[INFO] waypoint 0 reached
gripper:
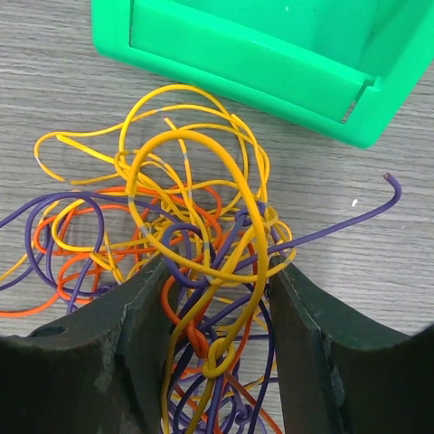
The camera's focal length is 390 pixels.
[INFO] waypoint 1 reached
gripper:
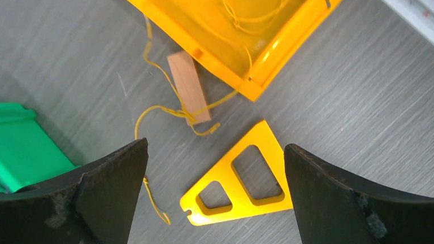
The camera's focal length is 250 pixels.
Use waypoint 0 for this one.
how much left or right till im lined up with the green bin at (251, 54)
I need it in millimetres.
11 millimetres right
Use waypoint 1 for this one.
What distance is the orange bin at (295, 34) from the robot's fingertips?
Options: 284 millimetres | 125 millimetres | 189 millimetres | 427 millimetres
125 millimetres
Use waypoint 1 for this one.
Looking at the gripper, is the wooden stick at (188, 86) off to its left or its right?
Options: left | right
left
